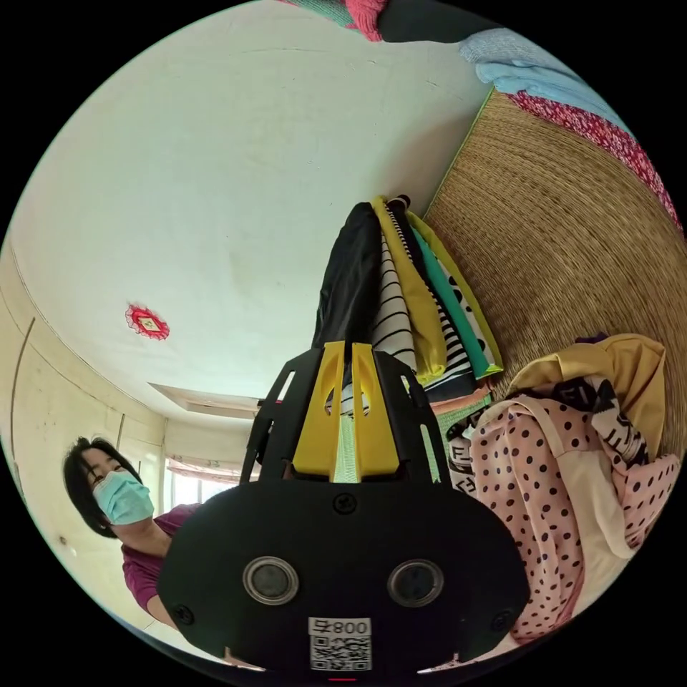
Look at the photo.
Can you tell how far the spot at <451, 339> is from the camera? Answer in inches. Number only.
7.4
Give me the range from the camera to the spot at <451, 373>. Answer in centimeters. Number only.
18.0
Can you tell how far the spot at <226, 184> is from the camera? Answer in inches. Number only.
12.0
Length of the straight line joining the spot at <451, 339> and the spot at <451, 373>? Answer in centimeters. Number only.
3.5
